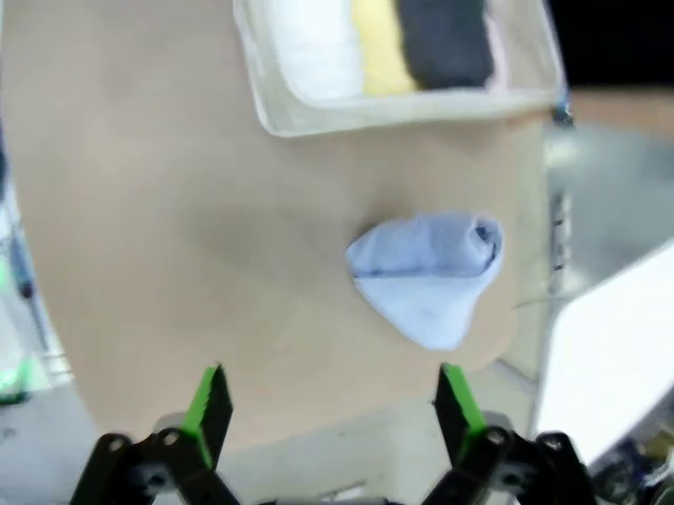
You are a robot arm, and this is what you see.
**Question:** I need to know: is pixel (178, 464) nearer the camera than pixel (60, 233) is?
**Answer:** yes

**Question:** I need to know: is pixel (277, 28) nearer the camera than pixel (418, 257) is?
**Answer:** yes

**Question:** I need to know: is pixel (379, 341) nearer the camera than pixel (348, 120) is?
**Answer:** no

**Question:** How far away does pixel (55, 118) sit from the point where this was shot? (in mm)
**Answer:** 295

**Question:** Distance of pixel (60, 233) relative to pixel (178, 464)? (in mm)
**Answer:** 353

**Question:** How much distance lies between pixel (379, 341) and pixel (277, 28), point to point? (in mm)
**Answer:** 363

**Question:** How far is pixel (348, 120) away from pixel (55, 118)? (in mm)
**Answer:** 298

